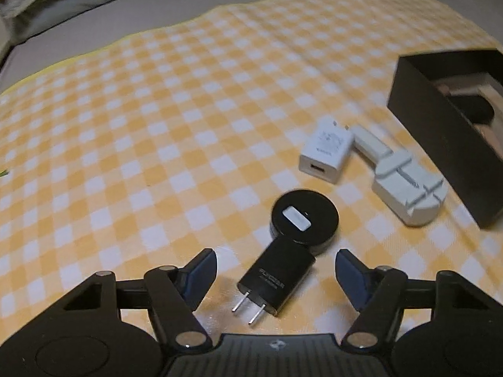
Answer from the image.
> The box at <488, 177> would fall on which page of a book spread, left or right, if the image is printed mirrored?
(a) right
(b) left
(b) left
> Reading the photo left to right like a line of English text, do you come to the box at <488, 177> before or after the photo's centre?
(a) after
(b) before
(a) after
